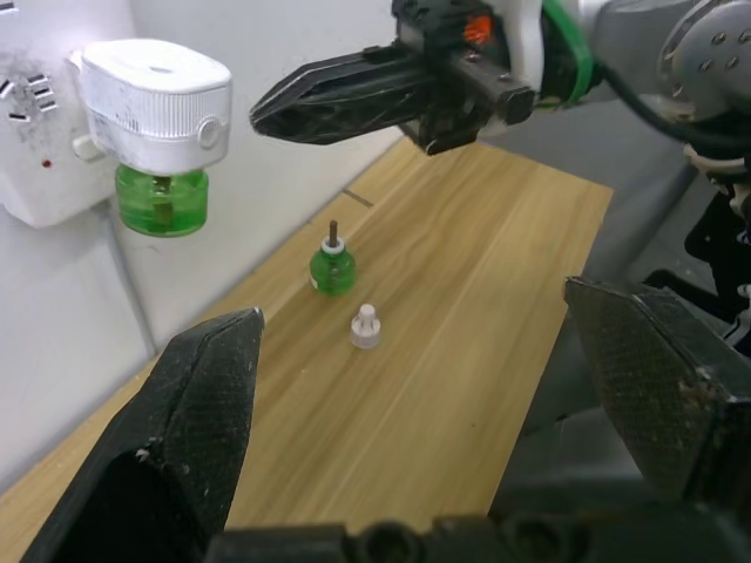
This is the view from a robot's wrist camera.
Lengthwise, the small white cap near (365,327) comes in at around 0.04 m.
